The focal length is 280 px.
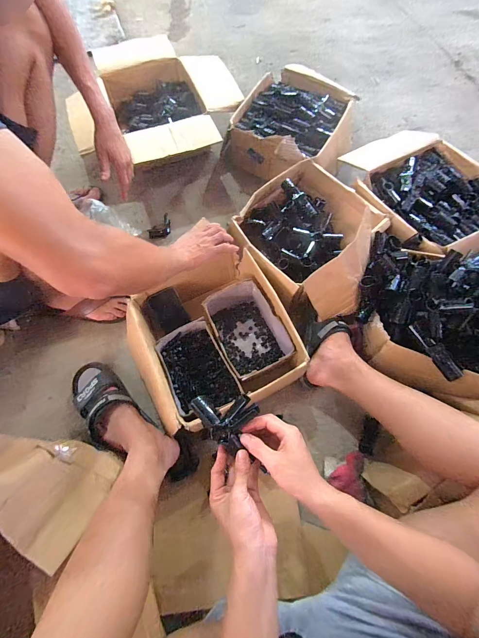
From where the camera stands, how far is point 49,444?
0.548m

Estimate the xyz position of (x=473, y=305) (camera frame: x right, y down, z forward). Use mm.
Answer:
(450, -26, 545)

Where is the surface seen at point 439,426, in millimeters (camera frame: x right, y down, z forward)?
(355, 190, 504)

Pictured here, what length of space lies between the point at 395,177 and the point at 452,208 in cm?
17.3

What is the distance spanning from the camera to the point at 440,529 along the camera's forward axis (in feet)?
1.604

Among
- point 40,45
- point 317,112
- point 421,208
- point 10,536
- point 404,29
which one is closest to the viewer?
point 10,536

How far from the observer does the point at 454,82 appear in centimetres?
119.0

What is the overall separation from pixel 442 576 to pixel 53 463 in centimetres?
61.2

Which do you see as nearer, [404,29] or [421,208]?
[421,208]

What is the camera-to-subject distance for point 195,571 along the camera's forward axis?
1.898 feet

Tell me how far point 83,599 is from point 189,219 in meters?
0.860

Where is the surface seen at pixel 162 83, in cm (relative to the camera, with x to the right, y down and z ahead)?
(-27.1, -83.1, 100.1)

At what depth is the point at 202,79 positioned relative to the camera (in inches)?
36.94

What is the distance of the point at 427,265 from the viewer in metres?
0.609

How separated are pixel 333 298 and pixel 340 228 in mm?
284

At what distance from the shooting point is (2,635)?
48.6 centimetres

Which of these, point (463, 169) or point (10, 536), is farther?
point (463, 169)

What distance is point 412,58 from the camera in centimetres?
125.0

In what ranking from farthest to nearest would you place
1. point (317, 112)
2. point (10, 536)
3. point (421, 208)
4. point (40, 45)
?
point (317, 112)
point (421, 208)
point (40, 45)
point (10, 536)

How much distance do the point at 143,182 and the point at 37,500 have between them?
879mm

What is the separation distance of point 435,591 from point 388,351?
0.387 metres

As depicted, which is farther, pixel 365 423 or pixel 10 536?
pixel 365 423

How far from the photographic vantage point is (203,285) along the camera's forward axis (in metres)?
0.743
